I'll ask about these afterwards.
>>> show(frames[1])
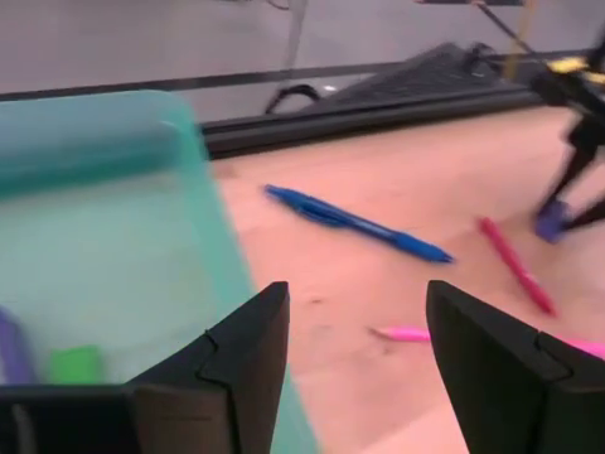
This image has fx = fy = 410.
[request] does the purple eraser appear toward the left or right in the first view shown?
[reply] Left
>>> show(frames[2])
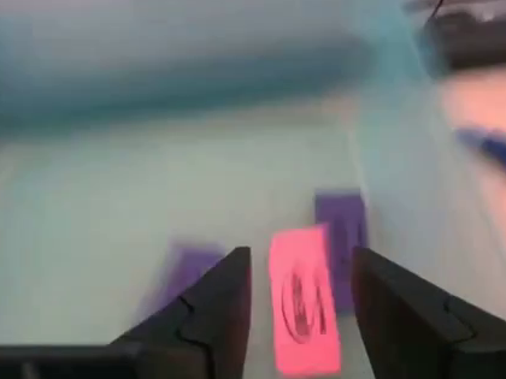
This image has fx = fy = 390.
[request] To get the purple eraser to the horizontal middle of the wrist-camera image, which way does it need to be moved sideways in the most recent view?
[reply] Left
